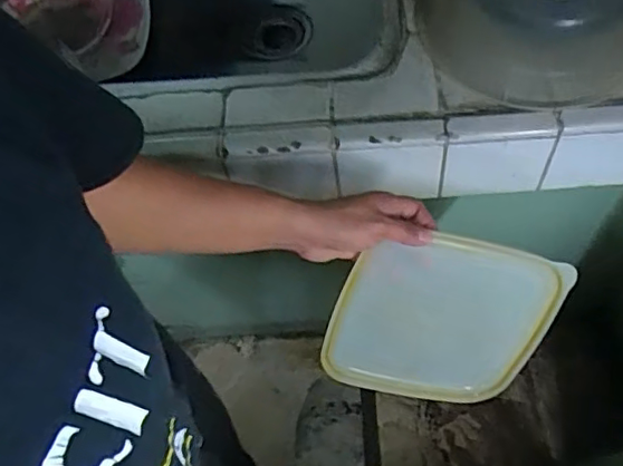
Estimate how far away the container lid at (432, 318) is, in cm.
63.4
